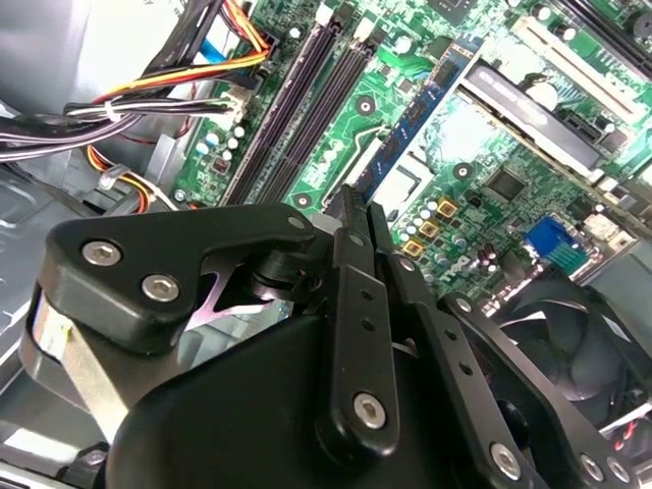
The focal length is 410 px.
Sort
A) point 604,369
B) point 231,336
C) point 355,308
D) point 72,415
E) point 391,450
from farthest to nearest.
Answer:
point 231,336 → point 72,415 → point 604,369 → point 355,308 → point 391,450

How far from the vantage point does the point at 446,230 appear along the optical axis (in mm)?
281

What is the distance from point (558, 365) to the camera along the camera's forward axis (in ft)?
0.652

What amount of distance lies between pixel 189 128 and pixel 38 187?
94 mm

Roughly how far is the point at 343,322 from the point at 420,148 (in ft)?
0.622

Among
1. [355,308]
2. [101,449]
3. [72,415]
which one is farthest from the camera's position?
[72,415]

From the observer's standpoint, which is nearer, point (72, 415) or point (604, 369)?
point (604, 369)

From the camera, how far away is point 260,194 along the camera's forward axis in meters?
0.269

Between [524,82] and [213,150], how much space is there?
190 mm

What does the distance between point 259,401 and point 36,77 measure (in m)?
0.297

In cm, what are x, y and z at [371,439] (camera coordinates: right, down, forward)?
(0.7, 3.0, 6.1)

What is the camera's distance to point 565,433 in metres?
0.086

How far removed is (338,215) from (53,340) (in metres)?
0.098

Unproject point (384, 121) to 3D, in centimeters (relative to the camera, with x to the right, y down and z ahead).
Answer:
(3.6, -7.2, 24.4)

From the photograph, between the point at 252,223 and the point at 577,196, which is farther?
the point at 577,196

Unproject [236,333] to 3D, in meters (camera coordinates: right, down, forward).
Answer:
(-0.076, 0.080, 0.350)

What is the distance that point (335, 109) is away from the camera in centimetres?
23.8

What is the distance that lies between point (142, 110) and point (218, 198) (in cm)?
9.1

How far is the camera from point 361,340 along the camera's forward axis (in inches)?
3.13

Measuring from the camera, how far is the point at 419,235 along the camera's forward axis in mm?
283

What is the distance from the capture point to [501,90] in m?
0.164

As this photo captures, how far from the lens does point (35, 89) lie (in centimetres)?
26.5

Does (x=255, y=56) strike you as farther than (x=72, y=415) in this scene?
No
